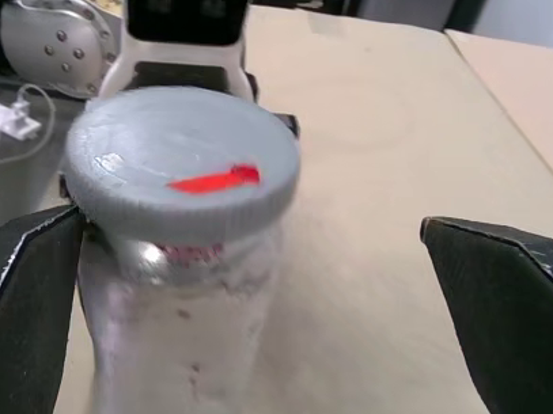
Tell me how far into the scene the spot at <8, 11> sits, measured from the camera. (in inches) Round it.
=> Roughly 10 in from the viewpoint.
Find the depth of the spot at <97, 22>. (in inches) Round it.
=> Its depth is about 10 in.
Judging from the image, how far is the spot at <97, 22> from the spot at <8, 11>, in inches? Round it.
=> It comes to 2 in.
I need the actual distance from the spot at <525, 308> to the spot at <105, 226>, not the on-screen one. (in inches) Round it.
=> It's about 3 in.
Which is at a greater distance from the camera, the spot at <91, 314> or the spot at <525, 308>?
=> It would be the spot at <91, 314>.
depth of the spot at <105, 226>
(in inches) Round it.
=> Roughly 4 in from the viewpoint.
